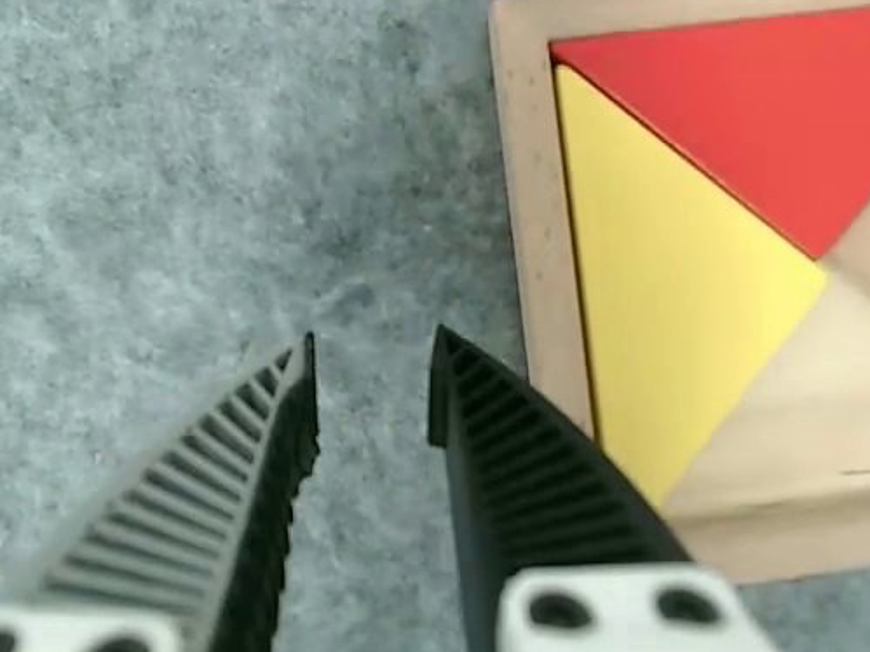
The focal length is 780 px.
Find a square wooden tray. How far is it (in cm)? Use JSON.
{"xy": [832, 473], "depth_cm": 16.4}
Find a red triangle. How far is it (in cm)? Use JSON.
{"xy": [797, 110], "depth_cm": 15.7}
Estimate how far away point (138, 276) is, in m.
0.161
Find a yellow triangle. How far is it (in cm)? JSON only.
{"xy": [693, 288], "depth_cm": 15.6}
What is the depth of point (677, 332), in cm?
15.6
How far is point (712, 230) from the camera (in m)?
0.156
